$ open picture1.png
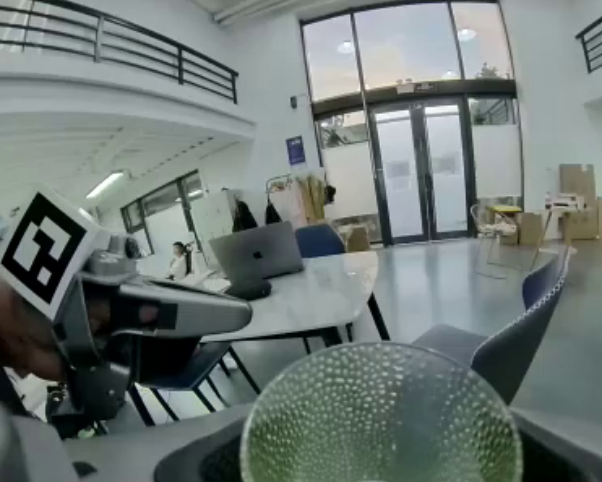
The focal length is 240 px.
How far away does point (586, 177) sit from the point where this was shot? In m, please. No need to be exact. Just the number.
2.2
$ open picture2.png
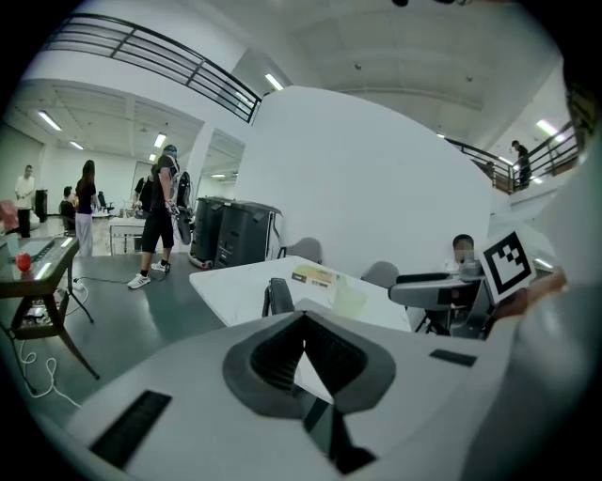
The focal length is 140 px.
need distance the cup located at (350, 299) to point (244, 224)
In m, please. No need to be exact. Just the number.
1.3
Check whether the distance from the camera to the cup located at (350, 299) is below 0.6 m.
Yes.
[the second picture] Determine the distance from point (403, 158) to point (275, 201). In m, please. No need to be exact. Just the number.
1.8
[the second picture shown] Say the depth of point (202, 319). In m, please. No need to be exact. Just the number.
1.0
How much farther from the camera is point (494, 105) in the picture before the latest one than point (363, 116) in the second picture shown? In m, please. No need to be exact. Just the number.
1.7
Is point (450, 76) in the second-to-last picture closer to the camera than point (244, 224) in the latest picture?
No.
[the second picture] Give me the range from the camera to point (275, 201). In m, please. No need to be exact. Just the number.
2.1
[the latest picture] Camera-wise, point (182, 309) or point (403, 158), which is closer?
point (182, 309)
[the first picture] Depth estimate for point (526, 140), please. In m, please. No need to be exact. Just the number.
2.9
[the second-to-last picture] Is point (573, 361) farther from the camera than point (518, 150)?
No.
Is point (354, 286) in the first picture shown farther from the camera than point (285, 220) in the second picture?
No.
